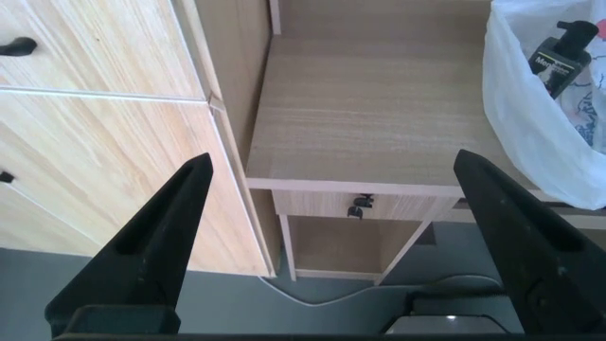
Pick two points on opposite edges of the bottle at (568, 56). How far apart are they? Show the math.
Actual size ≈ 6.1 cm
Edge pixels: (548, 37), (582, 69)
Size in the image = √((582 − 548)² + (69 − 37)²) = 47 px
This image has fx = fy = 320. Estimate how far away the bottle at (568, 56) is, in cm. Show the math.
Distance = focal length × actual size / size in the image = 320 × 6.1 / 47 = 41.5 cm
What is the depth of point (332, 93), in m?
0.517
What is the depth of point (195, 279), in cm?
106.1
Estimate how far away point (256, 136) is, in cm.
46.9
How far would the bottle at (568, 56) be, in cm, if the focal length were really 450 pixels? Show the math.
Distance = focal length × actual size / size in the image = 450 × 6.1 / 47 = 58.4 cm
